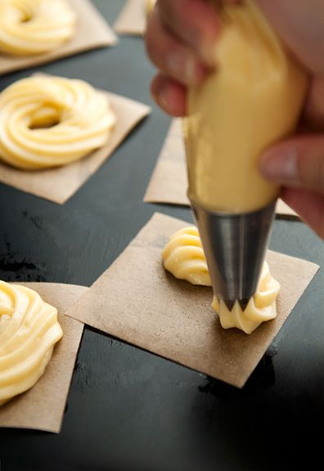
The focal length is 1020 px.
**Question:** Who's closer to the camera, the yellow choux pastry dough at x=199, y=274 or the cone-shaped nozzle?
**Answer:** The cone-shaped nozzle

**Question:** Calculate the distance from the cone-shaped nozzle at x=235, y=250 to the point at x=239, y=381. Roughly is fine. Don't use digits.
**Answer:** Seven centimetres

**Question:** how far is the brown parchment square at x=182, y=309 from the yellow choux pastry dough at x=199, y=274 in real life
Roughly is fine. Don't use digits.
**Answer:** Two centimetres

**Question:** So how far away from us is the brown parchment square at x=182, y=309 in this picture? Roughly is fine. Don't use digits.
**Answer:** Fifty centimetres

**Question:** For this image, determine the depth of the point at x=155, y=193. Roughly is fine. Don't use digits.
**Answer:** Fifty-eight centimetres

**Question:** Give the 3D distance separating the point at x=93, y=403 and the point at x=139, y=289. Roughly is fine. Don't use digits.
**Answer:** Seven centimetres

